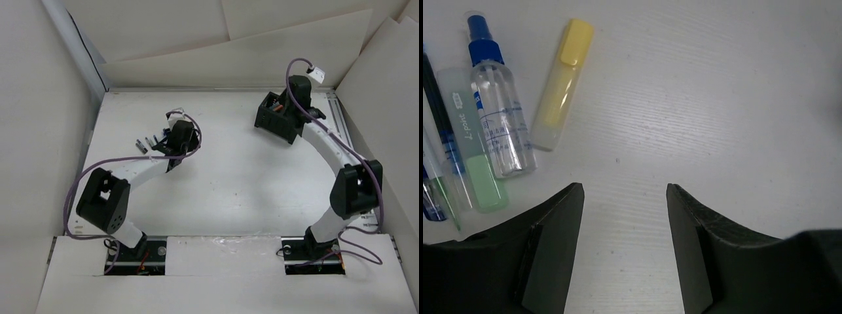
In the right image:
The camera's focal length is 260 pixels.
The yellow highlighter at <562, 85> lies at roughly 220 millimeters from the camera.
